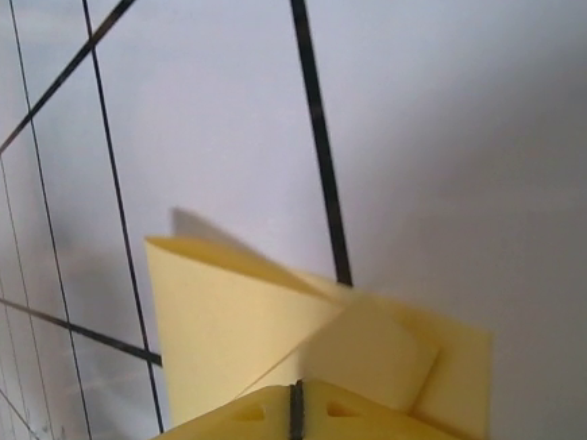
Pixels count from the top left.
closest between the surface at (158,172) and the paper at (220,320) = the paper at (220,320)
depth reading for the surface at (199,165) = 122 millimeters
camera-to-surface at (414,131) distance = 72 millimeters
camera depth of the surface at (24,436) = 438 millimeters
the surface at (416,103) depth estimate = 71 millimeters
lens-to-surface at (477,70) distance = 63 millimeters
the surface at (145,34) depth estimate = 134 millimeters
